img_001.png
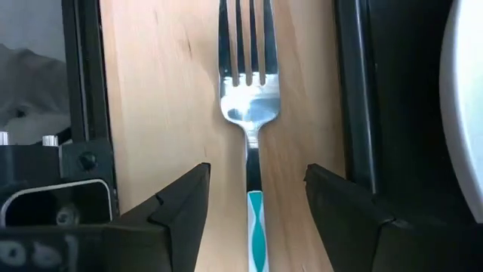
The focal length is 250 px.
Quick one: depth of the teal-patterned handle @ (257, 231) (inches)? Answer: about 4.2 inches
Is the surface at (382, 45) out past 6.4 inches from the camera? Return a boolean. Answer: false
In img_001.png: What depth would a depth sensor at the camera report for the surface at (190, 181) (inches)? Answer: about 3.4 inches
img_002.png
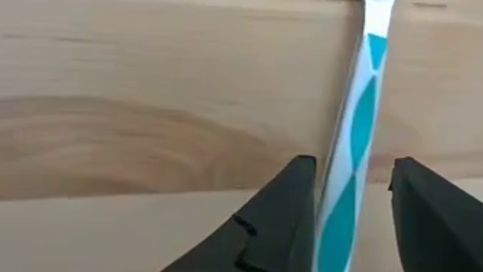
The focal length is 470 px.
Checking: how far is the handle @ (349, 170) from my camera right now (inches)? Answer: about 4.7 inches
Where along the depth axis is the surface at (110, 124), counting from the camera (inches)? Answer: about 4.4 inches
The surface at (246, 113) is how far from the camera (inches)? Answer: about 4.6 inches
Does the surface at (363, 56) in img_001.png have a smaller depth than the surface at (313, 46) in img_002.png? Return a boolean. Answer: true
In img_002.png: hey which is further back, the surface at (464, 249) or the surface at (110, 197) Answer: the surface at (110, 197)
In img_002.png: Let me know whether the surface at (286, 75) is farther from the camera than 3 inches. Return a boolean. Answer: true
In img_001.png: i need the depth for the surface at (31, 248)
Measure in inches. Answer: about 1.3 inches
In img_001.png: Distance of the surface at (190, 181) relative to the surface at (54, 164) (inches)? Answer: about 2.2 inches
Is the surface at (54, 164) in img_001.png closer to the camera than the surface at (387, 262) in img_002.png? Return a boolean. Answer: true
